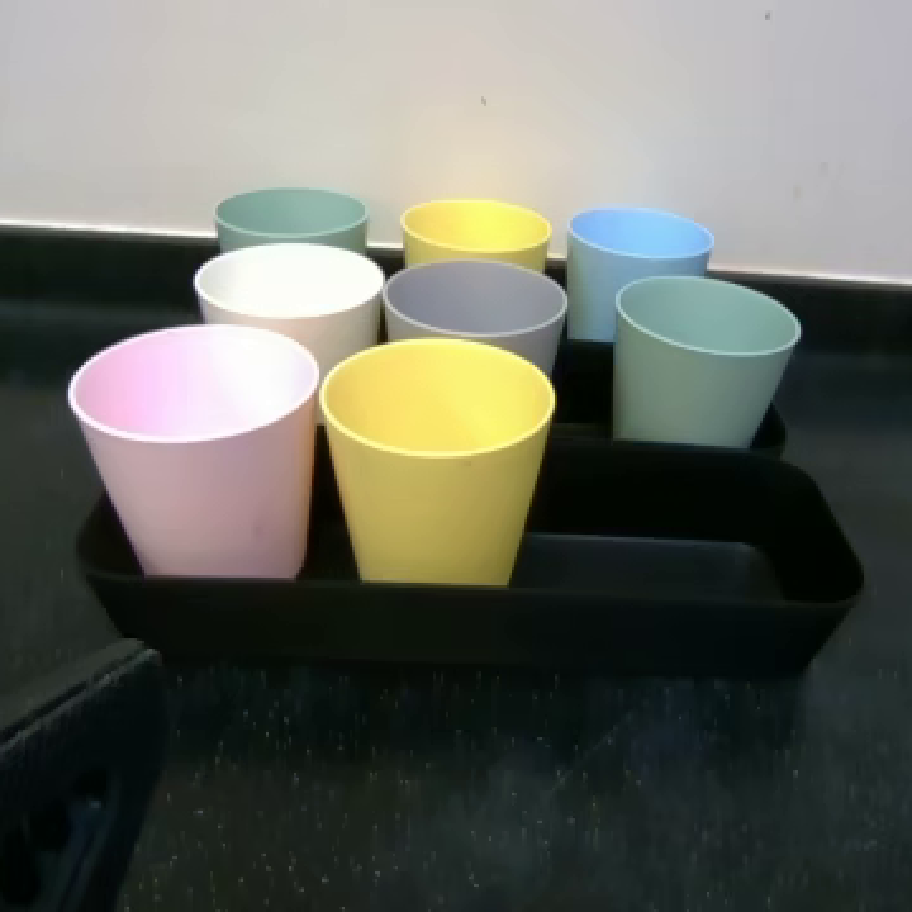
[request] Align with the yellow cup at [439, 404]: left or right? Tell me briefly.
[reply] Should be left.
[request] How far forward is the yellow cup at [439, 404], measured from the fingertips along where the gripper points? Tell me briefly.
[reply] Around 20.1 centimeters forward.
[request] Is the black tray at [687, 568] on the left or right of the gripper as seen in the photo? Tell me briefly.
[reply] Should be right.
